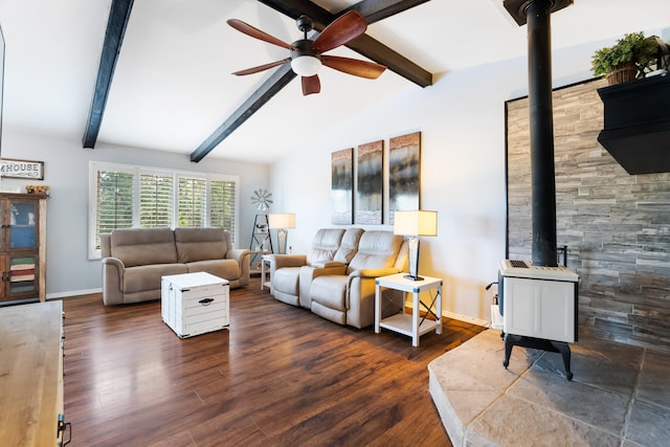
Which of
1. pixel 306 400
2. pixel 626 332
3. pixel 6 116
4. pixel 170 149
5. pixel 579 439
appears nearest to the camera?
pixel 579 439

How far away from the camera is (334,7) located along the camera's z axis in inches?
110

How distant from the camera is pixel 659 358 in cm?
236

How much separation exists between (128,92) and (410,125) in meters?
3.46

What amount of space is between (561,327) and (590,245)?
1193 millimetres

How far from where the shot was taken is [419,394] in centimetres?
213

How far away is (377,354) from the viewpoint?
2.76 m

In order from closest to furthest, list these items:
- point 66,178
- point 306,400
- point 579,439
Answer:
point 579,439
point 306,400
point 66,178

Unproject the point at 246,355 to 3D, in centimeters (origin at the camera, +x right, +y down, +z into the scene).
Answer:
(-76, 114, 272)

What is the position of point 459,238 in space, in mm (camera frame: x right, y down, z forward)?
(1442, 170, 3672)

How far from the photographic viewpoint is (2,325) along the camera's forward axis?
1.53 meters

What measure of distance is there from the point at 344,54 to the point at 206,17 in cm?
141

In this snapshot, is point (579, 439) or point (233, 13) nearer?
point (579, 439)

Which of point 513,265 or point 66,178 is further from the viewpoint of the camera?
point 66,178

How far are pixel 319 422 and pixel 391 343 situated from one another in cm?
131

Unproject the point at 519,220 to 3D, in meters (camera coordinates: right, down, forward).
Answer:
(1.87, -0.03, 3.19)

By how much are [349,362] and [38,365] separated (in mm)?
1975

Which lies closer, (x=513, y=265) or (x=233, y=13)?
(x=513, y=265)

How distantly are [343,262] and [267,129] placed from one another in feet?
8.40

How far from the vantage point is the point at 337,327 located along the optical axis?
3441 mm

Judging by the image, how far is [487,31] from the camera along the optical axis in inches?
113

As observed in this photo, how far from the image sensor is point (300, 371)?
2447 mm

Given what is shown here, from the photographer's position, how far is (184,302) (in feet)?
10.2
